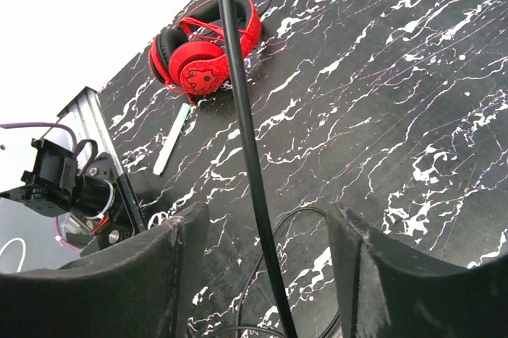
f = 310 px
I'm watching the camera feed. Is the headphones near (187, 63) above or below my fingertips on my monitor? above
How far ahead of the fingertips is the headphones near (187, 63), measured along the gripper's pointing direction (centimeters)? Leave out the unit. 31.8
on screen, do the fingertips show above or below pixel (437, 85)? below
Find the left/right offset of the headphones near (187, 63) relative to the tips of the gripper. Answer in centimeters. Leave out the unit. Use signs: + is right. -12.2
